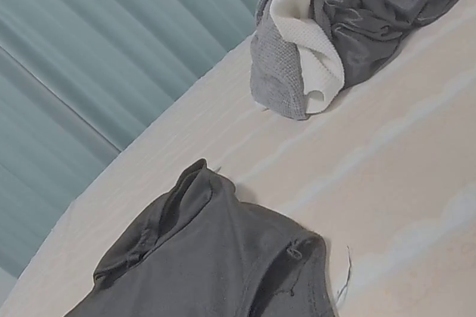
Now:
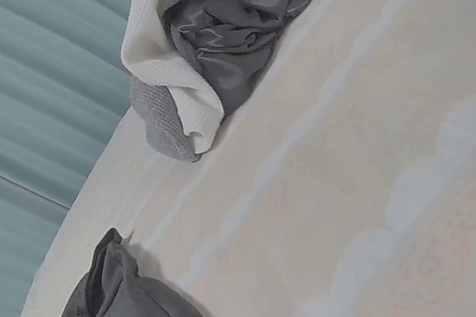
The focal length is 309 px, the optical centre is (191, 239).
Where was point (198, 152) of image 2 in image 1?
[309, 112]
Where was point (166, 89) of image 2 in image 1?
[296, 49]
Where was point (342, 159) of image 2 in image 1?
[460, 134]
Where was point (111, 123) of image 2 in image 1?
[187, 82]
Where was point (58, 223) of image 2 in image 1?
[107, 162]
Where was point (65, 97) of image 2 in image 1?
[150, 46]
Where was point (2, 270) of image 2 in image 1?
[40, 194]
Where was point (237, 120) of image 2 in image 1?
[355, 94]
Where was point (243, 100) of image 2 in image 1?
[363, 79]
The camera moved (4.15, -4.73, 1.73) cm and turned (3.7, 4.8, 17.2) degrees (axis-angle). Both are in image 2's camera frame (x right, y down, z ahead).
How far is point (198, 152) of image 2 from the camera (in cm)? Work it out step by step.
Match in image 1: (309, 112)
Lens distortion: too large to triangulate
Estimated depth ≈ 24.3 cm
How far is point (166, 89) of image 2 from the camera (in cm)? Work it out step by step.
Match in image 1: (296, 49)
Lens distortion: too large to triangulate
Estimated depth ≈ 24.1 cm
